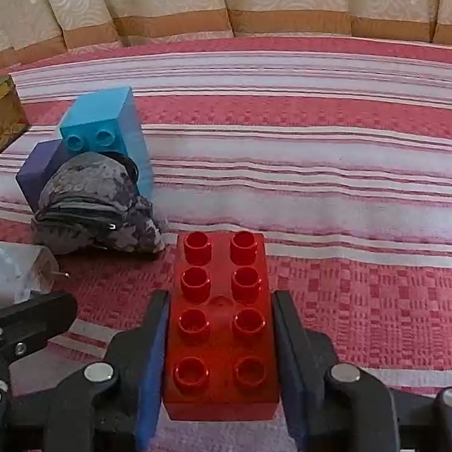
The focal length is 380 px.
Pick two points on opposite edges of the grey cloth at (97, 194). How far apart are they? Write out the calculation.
Actual size: about 4.3 cm
Edge pixels: (97, 153), (98, 246)
Size in pixels = sqrt((98 - 97)^2 + (246 - 153)^2) = 93 px
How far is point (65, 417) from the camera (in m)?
0.06
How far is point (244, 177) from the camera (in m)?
0.22
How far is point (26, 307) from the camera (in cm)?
12.0
